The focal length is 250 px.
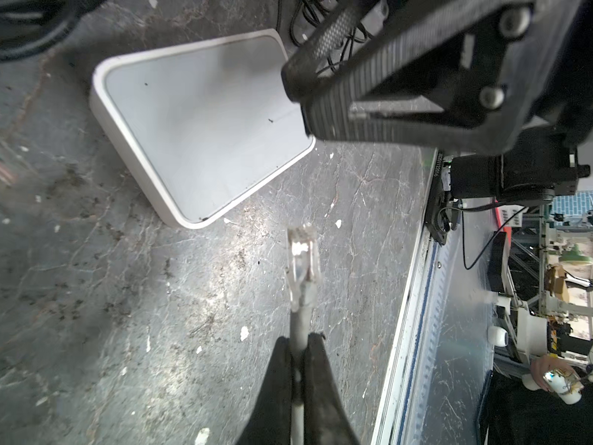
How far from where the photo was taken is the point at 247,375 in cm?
15.7

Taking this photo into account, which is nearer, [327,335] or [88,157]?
[88,157]

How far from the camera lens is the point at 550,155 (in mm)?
278

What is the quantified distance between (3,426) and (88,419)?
2.5 centimetres

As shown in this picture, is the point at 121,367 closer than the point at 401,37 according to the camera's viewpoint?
No

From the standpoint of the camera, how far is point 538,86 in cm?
7.9

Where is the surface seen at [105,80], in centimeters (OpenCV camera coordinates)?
(-7.0, -4.8, 8.9)

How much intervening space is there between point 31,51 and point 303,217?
151mm

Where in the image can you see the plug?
(304, 262)

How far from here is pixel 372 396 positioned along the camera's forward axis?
257 millimetres

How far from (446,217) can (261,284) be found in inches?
13.12

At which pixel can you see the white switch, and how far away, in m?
(206, 127), 0.114 m

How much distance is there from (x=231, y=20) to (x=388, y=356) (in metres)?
0.318

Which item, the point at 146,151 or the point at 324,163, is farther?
the point at 324,163

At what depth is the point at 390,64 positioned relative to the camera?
7.6 cm

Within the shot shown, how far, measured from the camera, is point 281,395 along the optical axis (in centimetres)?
7.3

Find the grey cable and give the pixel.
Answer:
[298, 319]

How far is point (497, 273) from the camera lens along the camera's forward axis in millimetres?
609

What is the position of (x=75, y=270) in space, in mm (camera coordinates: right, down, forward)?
(-89, 18, 102)

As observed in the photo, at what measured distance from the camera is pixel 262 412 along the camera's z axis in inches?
2.64

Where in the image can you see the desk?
[98,308]
